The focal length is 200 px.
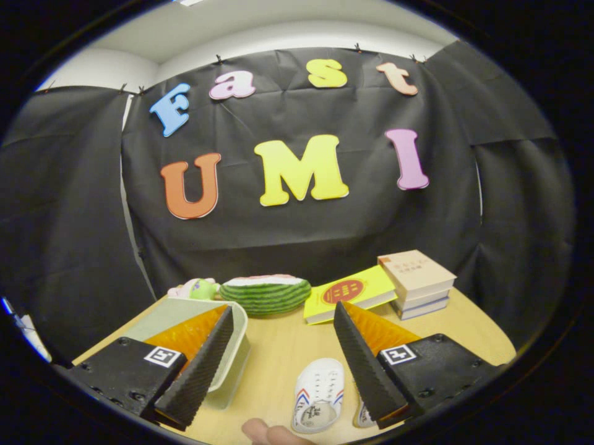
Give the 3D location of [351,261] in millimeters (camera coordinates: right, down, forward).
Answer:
(223, 182, 780)

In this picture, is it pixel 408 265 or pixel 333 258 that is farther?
pixel 333 258

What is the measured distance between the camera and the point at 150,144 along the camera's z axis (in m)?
0.714

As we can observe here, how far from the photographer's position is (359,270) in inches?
30.93

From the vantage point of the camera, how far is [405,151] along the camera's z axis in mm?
698

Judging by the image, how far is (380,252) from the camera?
773 mm

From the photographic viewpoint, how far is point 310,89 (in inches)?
27.16

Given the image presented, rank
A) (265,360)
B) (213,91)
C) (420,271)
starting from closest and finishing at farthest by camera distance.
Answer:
(265,360), (420,271), (213,91)

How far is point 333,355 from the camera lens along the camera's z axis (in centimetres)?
34.7

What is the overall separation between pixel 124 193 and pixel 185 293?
715 mm

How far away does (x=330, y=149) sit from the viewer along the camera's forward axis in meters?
0.728

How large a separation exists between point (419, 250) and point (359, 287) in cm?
44.8

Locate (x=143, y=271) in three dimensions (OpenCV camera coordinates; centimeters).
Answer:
(-82.5, 30.3, 81.3)

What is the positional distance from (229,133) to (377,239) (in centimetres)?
78.9

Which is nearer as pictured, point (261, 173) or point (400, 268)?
point (400, 268)

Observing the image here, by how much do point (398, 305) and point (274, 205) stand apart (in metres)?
0.583

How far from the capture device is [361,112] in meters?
0.698
